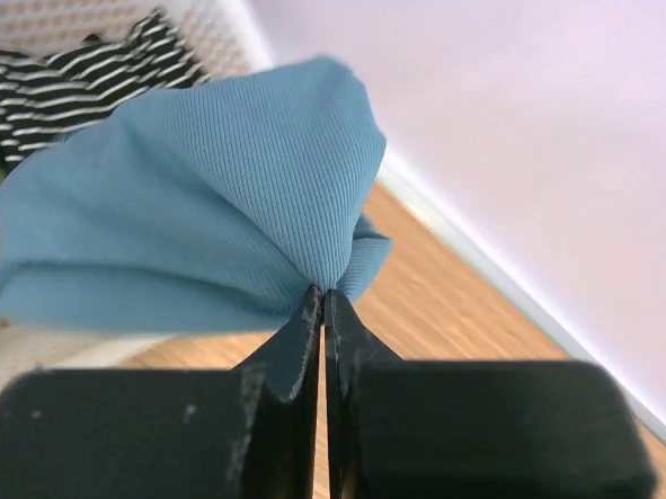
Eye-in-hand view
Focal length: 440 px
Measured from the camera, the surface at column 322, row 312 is 5.1 inches away.
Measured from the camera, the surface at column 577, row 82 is 12.0 inches away.
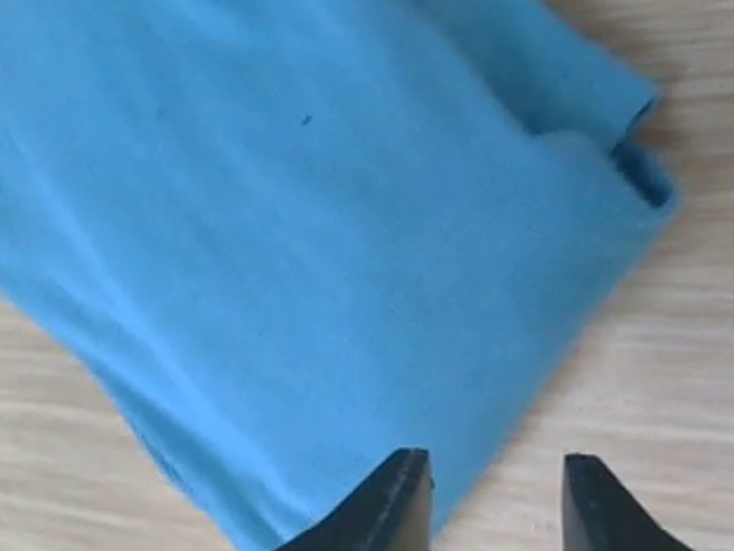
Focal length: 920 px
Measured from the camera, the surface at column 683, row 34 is 7.2 inches away.
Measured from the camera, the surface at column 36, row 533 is 14.7 inches away.
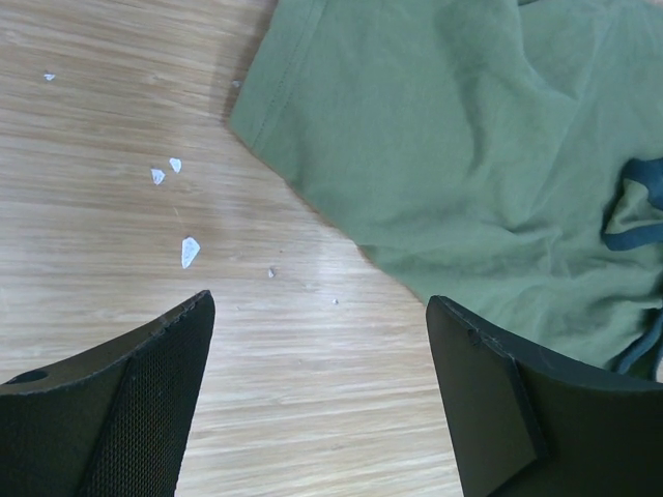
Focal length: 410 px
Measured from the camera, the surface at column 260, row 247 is 8.9 inches away.
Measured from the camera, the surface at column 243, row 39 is 8.0 inches away.
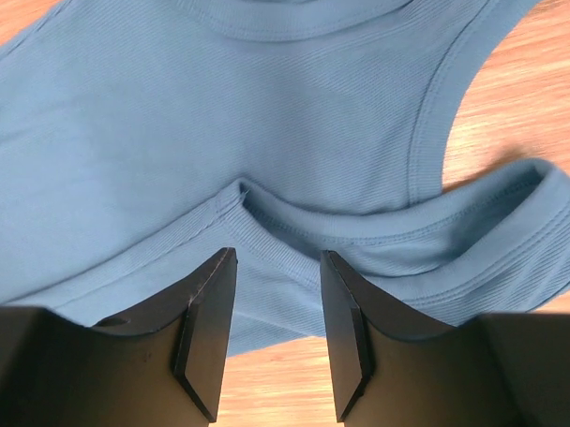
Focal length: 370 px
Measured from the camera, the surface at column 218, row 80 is 8.3 inches away.
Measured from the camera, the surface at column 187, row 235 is 9.6 inches away.
